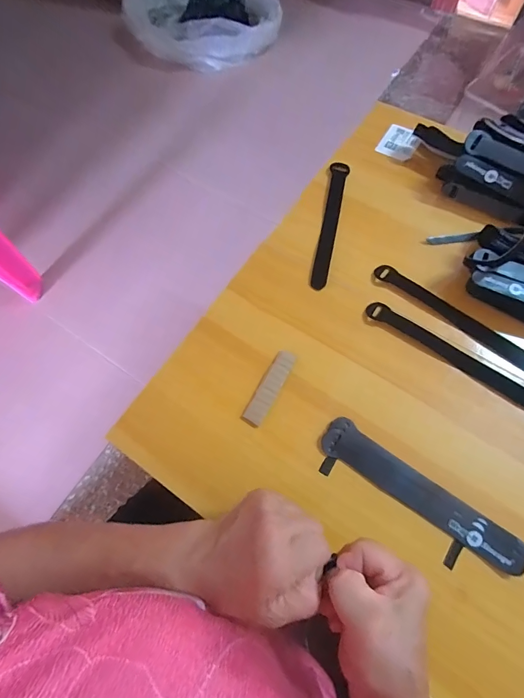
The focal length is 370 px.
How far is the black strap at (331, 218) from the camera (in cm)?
47.1
